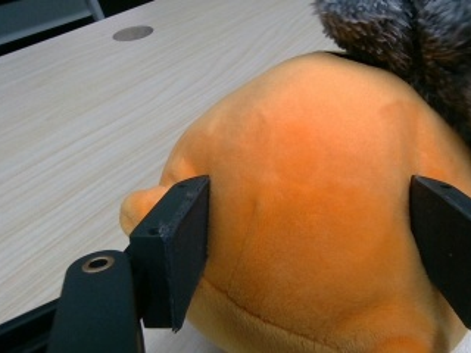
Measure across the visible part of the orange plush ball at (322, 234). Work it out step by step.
Real span ≈ 10.1 cm
Endpoints: (196, 326), (457, 137)
Span in the image = √((457 - 196)² + (326 - 137)²) = 322 px
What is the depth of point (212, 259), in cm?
8.7
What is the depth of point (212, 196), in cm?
9.0
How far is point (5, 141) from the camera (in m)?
0.25
